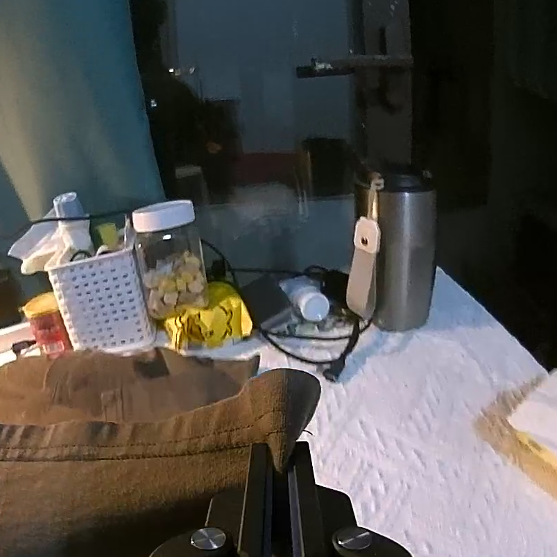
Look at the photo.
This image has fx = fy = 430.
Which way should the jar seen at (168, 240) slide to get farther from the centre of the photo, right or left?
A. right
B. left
B

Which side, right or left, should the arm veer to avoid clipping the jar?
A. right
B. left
A

